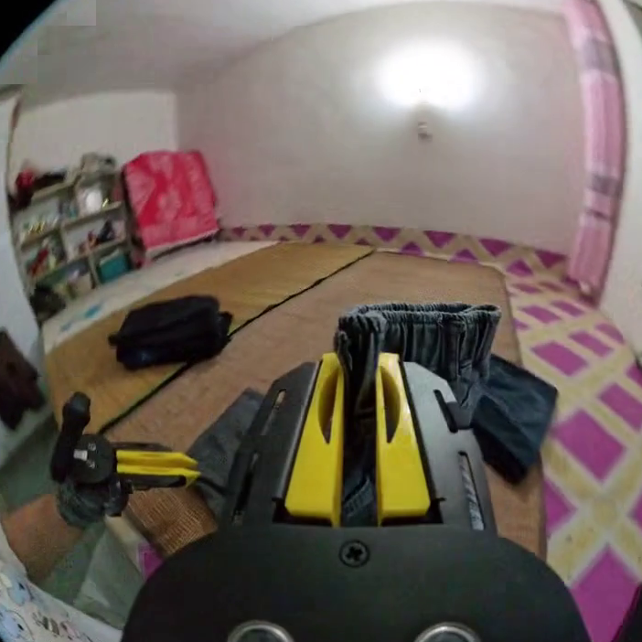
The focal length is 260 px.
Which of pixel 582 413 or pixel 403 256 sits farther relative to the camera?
pixel 403 256

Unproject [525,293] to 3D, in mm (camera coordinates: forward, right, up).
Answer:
(962, 932, 160)

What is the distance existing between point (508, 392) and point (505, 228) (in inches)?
51.66

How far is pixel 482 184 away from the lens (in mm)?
1216

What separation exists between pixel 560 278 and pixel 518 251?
1.060 ft

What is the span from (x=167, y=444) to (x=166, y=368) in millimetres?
240

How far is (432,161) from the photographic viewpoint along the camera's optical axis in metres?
1.317

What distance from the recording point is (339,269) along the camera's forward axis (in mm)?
1241

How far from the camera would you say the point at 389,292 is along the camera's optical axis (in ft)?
3.174

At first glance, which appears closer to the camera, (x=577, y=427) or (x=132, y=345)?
(x=577, y=427)

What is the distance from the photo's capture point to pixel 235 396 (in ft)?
1.654

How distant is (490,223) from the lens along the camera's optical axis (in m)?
1.276

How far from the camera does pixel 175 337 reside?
23.99 inches

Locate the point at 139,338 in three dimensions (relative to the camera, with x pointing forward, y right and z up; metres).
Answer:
(0.588, -0.471, -0.031)

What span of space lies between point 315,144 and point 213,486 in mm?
1976

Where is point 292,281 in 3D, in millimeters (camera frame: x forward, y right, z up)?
(1115, -124, 171)

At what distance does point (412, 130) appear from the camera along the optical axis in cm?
129.2

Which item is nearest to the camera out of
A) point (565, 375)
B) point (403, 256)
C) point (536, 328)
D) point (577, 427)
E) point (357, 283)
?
point (577, 427)

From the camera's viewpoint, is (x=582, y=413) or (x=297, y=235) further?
(x=297, y=235)

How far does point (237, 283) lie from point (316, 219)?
98.8 centimetres

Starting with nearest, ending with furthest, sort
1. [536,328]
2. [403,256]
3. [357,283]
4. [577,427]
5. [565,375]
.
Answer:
[577,427] → [565,375] → [536,328] → [357,283] → [403,256]

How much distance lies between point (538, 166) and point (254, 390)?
5.708ft

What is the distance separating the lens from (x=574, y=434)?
307mm
